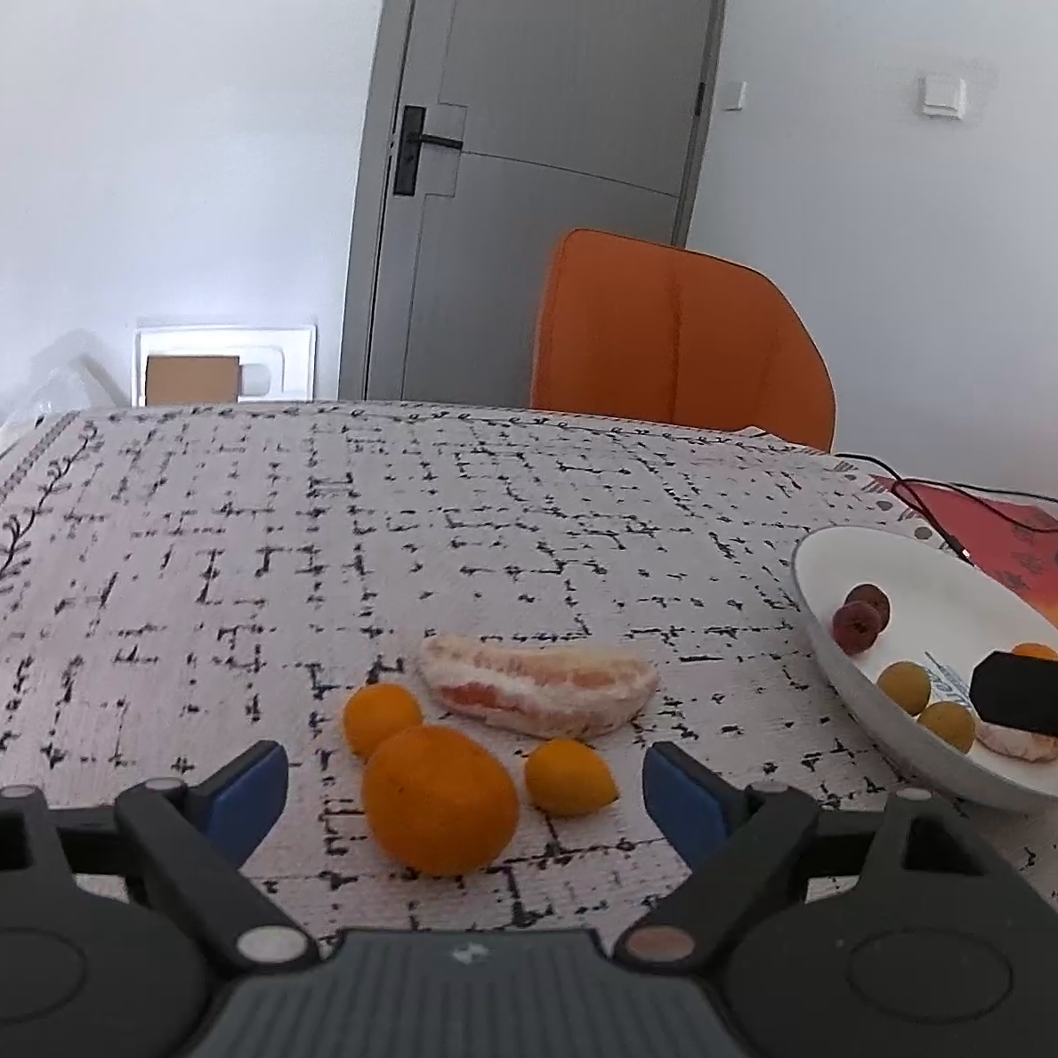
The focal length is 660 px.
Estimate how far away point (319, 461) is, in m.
0.375
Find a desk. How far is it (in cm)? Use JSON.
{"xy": [137, 570], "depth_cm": 26.1}
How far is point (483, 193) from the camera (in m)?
1.404
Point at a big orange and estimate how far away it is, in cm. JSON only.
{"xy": [441, 797], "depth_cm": 15.8}
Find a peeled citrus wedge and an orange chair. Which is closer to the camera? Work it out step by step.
Peeled citrus wedge: at (537, 686), depth ~ 21.3 cm
Orange chair: at (680, 343), depth ~ 78.3 cm
Compare the depths: 21.3 < 78.3
Closer: peeled citrus wedge
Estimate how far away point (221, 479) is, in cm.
34.1
